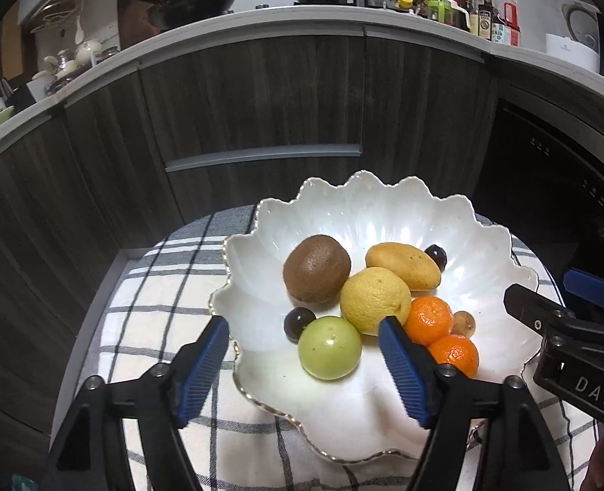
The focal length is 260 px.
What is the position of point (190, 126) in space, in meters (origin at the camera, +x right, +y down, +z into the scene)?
(-0.312, -0.335, 0.609)

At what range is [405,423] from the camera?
13.9cm

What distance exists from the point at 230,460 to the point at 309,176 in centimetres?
69.9

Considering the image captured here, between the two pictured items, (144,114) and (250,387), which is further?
(144,114)

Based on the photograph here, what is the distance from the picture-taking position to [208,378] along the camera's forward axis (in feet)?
0.266

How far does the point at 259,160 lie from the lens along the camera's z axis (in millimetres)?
690

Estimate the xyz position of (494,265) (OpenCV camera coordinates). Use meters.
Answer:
(0.199, 0.019, 0.209)

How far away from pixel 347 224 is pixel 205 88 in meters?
0.550

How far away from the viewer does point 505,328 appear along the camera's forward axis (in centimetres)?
16.7

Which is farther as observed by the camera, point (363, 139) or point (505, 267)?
point (363, 139)

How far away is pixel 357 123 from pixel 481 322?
0.585m

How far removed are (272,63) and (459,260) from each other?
58.4cm

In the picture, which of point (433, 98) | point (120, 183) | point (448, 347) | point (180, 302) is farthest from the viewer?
point (120, 183)

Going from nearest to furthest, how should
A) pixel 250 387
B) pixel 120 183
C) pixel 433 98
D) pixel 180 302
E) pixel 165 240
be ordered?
pixel 250 387 → pixel 180 302 → pixel 165 240 → pixel 433 98 → pixel 120 183

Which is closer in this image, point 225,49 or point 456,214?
point 456,214

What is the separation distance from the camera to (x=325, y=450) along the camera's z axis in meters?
0.098

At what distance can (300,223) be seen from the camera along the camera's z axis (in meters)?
0.274

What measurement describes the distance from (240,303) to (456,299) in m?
0.213

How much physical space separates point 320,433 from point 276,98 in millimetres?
668

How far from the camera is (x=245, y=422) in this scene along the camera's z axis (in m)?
0.162

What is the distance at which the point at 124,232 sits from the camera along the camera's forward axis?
85.3 centimetres

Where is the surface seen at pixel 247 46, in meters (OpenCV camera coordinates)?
(-0.133, -0.485, 0.468)

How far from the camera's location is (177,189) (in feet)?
2.439
